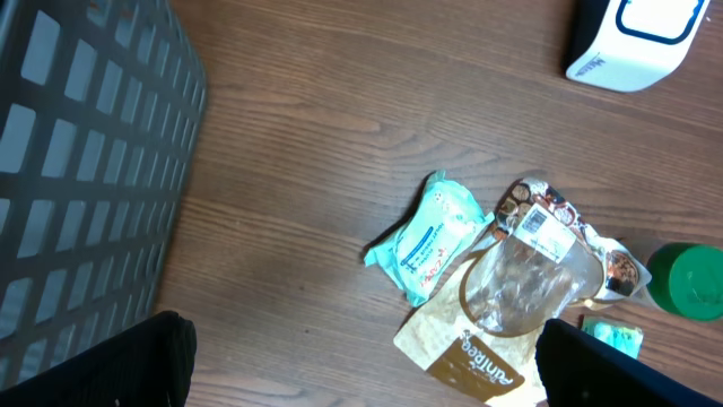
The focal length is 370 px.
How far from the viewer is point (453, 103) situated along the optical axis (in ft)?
1.286

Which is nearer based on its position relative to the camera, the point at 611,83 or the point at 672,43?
the point at 672,43

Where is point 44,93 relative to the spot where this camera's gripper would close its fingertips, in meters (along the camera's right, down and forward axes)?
(-0.124, -0.077, 0.047)

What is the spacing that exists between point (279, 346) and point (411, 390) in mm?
145

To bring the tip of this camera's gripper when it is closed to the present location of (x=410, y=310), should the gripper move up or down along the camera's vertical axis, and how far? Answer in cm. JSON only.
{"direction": "down", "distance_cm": 7.7}

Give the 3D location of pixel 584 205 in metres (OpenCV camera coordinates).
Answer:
(0.242, 0.001, 0.398)

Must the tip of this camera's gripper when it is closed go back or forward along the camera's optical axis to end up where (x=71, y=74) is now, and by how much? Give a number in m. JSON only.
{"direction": "forward", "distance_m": 0.060}

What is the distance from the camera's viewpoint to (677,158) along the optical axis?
406mm

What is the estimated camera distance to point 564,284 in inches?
13.38

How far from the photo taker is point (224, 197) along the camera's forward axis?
0.374 m

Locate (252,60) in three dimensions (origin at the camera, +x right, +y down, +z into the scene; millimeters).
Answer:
(-115, -149, 380)

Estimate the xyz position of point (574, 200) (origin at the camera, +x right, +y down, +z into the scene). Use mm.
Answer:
(230, -4, 397)

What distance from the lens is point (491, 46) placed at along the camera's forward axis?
1.301 feet

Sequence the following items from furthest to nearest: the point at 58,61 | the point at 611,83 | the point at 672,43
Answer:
1. the point at 611,83
2. the point at 672,43
3. the point at 58,61

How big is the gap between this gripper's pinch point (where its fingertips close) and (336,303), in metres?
0.293

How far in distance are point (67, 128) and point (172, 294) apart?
0.251m

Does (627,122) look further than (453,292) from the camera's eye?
Yes

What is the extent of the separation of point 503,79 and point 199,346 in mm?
424

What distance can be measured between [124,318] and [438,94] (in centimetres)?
35.3

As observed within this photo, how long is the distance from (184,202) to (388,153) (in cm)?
21.4

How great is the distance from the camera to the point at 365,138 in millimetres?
385

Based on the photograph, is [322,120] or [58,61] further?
[322,120]

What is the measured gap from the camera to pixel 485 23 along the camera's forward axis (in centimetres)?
39.7

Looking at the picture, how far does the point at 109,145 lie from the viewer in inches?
7.84

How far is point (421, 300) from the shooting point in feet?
1.201

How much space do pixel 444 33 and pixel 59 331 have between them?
407 millimetres

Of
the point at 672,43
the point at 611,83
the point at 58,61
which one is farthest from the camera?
the point at 611,83
